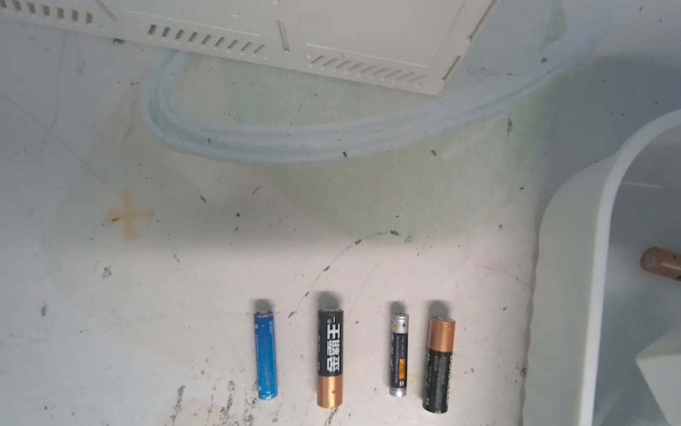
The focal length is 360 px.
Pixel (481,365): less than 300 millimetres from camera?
Yes.
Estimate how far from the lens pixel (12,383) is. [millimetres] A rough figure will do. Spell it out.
One hundred ninety-six millimetres.
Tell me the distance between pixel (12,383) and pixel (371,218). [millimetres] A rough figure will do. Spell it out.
Two hundred seven millimetres.
